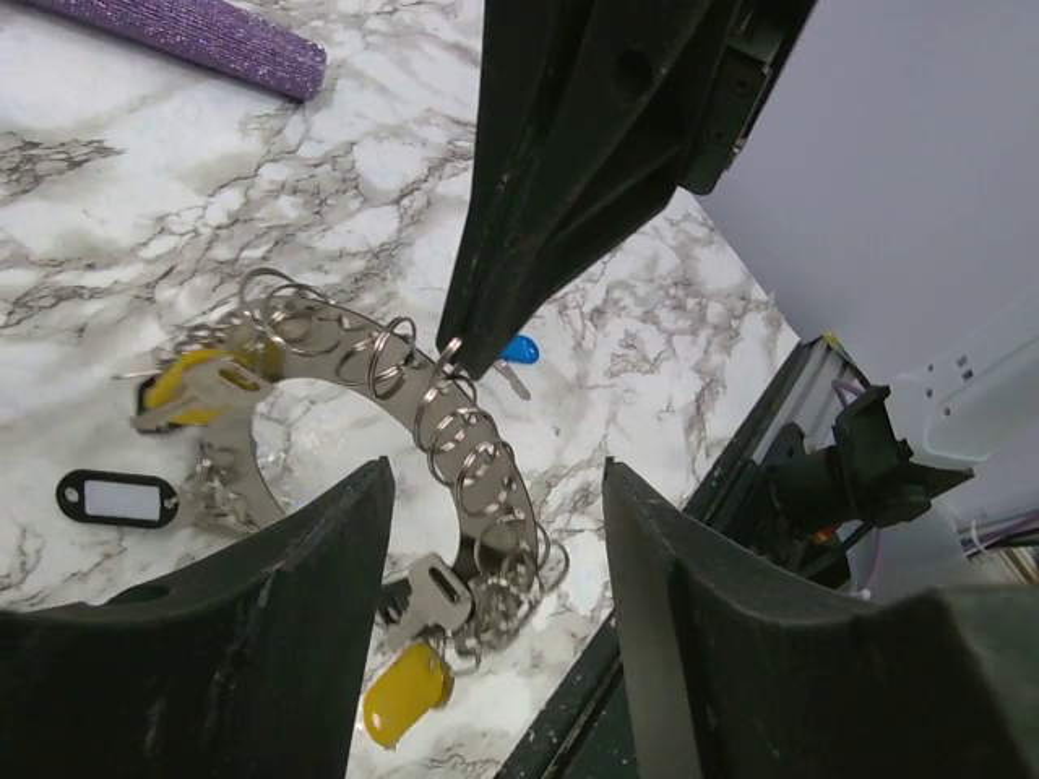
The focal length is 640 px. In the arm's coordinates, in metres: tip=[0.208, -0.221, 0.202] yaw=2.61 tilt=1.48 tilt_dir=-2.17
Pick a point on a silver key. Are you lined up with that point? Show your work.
Silver key: at (442, 601)
Where the gripper would land if lowered straight down: (271, 635)
Gap right in the image ≈ 0.011 m
Gap up in the image ≈ -0.017 m (measured parallel to the ground, though from here the point appears above the landing spot)
Image right, in the arm's axes = (cos(yaw), sin(yaw)) = (cos(2.61), sin(2.61)) = (-0.862, 0.507)
Image up, in the arm's axes = (-sin(yaw), cos(yaw)) = (-0.507, -0.862)
Move = gap right × image right + gap up × image up = 0.011 × (-0.862, 0.507) + (-0.017) × (-0.507, -0.862) = (-0.001, 0.020) m
Target = tip + move = (0.208, -0.221) + (-0.001, 0.020) = (0.207, -0.201) m
Distance to move = √((-0.001)² + 0.020²) = 0.02002 m
Lined up (within 0.02 m)? 0.02002 ≥ 0.02, so no
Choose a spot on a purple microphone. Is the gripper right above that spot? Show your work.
Purple microphone: at (211, 33)
Where the gripper would land if lowered straight down: (271, 635)
Gap right in the image ≈ -0.116 m
Gap up in the image ≈ 0.317 m
Image right, in the arm's axes = (cos(yaw), sin(yaw)) = (cos(2.61), sin(2.61)) = (-0.862, 0.507)
Image up, in the arm's axes = (-sin(yaw), cos(yaw)) = (-0.507, -0.862)
Move = gap right × image right + gap up × image up = -0.116 × (-0.862, 0.507) + 0.317 × (-0.507, -0.862) = (-0.061, -0.332) m
Target = tip + move = (0.208, -0.221) + (-0.061, -0.332) = (0.147, -0.553) m
Distance to move = √((-0.061)² + (-0.332)²) = 0.338 m
Lined up (within 0.02 m)? 0.338 ≥ 0.02, so no
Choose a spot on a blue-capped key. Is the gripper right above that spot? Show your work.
Blue-capped key: at (521, 356)
Where the gripper would land if lowered straight down: (271, 635)
Gap right in the image ≈ 0.127 m
Gap up in the image ≈ 0.201 m
Image right, in the arm's axes = (cos(yaw), sin(yaw)) = (cos(2.61), sin(2.61)) = (-0.862, 0.507)
Image up, in the arm's axes = (-sin(yaw), cos(yaw)) = (-0.507, -0.862)
Move = gap right × image right + gap up × image up = 0.127 × (-0.862, 0.507) + 0.201 × (-0.507, -0.862) = (-0.211, -0.109) m
Target = tip + move = (0.208, -0.221) + (-0.211, -0.109) = (-0.003, -0.330) m
Distance to move = √((-0.211)² + (-0.109)²) = 0.237 m
Lined up (within 0.02 m)? 0.237 ≥ 0.02, so no
